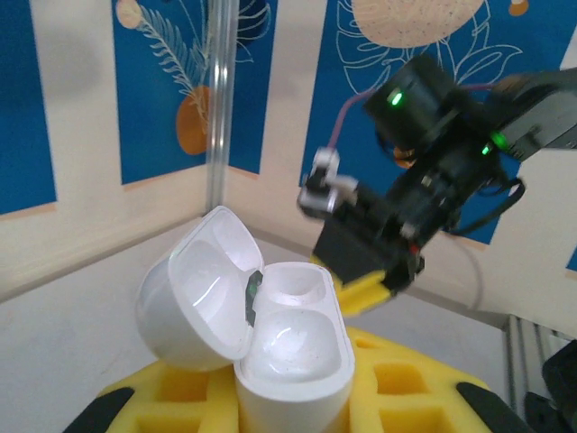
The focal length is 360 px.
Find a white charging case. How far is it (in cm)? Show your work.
Position in the image: (293, 358)
Opposite edges: (170, 254), (346, 399)
Size in the image = √((346 − 170)² + (399 − 254)²) = 228 px
Real size ≈ 3.9 cm
Distance = focal length × real size / size in the image = 360 × 3.9 / 228 = 6.2 cm
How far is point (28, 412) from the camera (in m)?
0.387
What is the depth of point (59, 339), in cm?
48.5
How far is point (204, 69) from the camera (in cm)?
80.0
